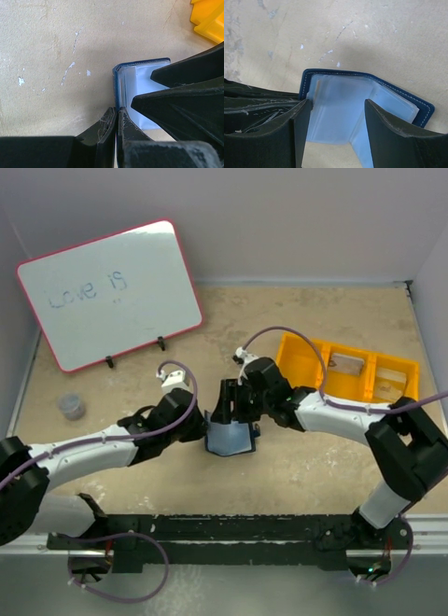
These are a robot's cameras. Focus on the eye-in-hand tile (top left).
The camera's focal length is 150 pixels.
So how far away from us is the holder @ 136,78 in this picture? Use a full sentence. The z-distance from the camera to the holder @ 136,78 is 20.5 cm.
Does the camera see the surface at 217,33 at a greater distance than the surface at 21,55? Yes.
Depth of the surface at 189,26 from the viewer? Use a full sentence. The picture puts the surface at 189,26 at a depth of 25.0 cm.
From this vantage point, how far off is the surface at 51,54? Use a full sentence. Judging by eye, the surface at 51,54 is 17.2 cm from the camera.
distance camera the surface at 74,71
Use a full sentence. The surface at 74,71 lies at roughly 18.4 cm from the camera.
